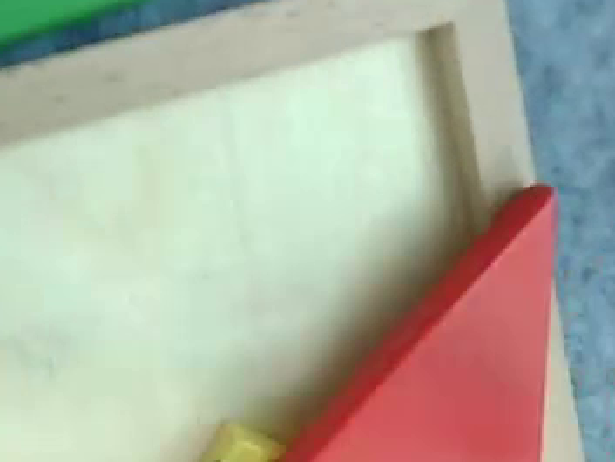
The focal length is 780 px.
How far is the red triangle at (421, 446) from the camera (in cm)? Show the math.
Real span ≈ 4.1 cm
Edges: (293, 440), (541, 452)
Apparent span = √((541 - 293)² + (452 - 440)²) = 248 px
Distance from the camera = focal length × real span / apparent span = 780 × 4.1 / 248 = 12.9 cm
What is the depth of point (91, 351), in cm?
12.6
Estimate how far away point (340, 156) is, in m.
0.126
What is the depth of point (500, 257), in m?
0.120
